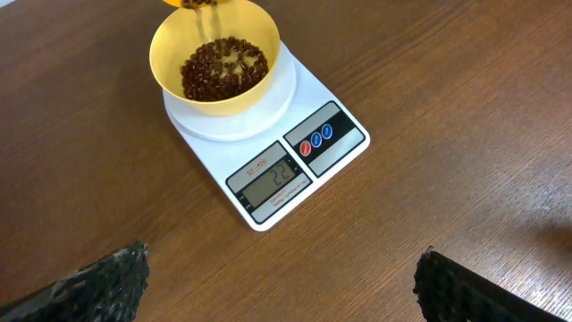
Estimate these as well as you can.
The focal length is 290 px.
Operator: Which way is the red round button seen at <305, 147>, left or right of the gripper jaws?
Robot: To bring the tool in line with the red round button seen at <305, 147>, nudge it right.
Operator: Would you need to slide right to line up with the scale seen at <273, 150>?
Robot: No
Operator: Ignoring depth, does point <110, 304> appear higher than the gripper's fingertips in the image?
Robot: No.
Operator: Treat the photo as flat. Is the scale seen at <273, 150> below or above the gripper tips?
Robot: In the photo, the scale seen at <273, 150> is above the gripper tips.
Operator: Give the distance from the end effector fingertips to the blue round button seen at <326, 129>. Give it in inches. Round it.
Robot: Measured at the fingertips, my distance to the blue round button seen at <326, 129> is 9 inches.
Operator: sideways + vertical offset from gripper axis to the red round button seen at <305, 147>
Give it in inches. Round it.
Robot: Aligning the claw with the red round button seen at <305, 147> in the end effector's frame takes 1 inch right and 2 inches down.
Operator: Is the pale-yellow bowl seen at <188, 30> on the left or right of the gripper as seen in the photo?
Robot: With respect to the fingers, the pale-yellow bowl seen at <188, 30> is located on the left.
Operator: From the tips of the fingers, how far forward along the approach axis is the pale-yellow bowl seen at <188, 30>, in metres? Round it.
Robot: The remaining forward travel before the fingers are even with the pale-yellow bowl seen at <188, 30> is 0.25 metres.
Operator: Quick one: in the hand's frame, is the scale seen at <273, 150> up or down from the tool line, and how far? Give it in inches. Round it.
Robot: The up/down offset of the scale seen at <273, 150> from the tool axis, in the gripper's own frame, is 2 inches down.
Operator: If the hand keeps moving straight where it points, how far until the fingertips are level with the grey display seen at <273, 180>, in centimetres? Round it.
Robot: Looking down the gripper's axis, the fingertips are behind the grey display seen at <273, 180> by 18 centimetres.
